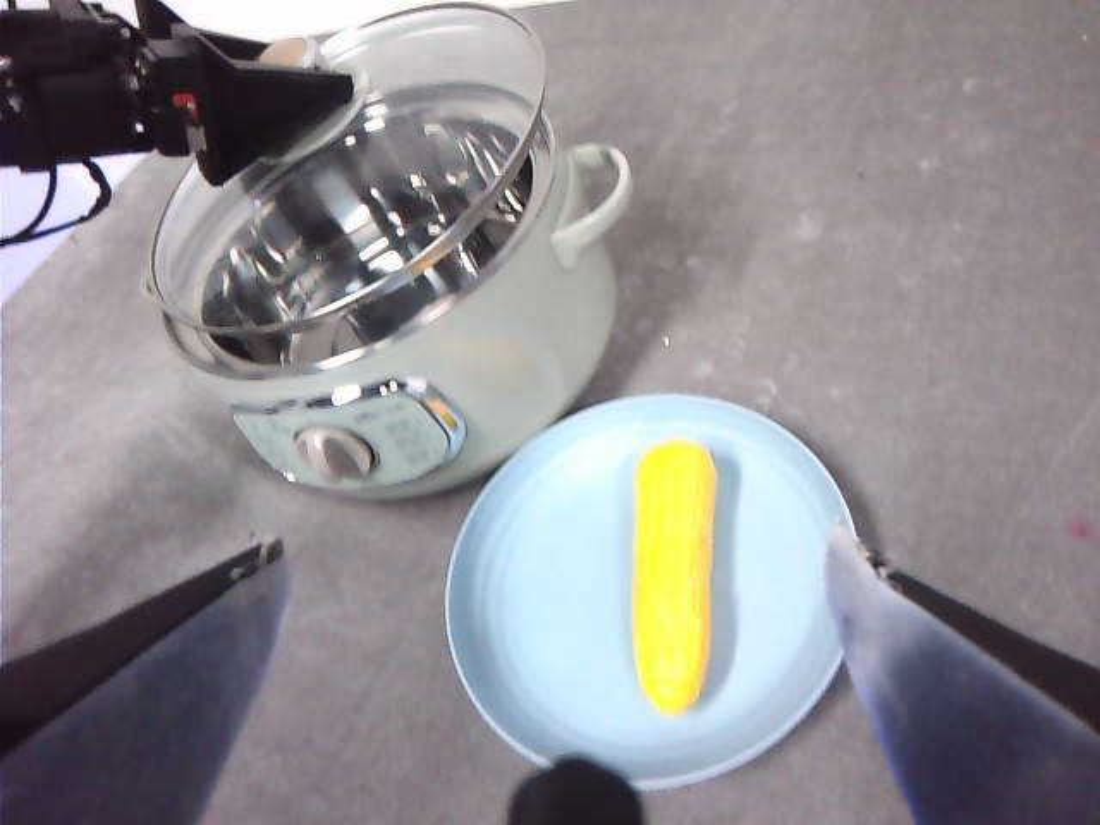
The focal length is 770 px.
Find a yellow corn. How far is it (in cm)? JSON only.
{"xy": [678, 476], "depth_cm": 37.6}
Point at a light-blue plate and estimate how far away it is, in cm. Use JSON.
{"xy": [540, 574], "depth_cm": 40.8}
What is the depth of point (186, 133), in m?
0.370
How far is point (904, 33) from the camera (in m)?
0.599
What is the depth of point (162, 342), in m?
0.657
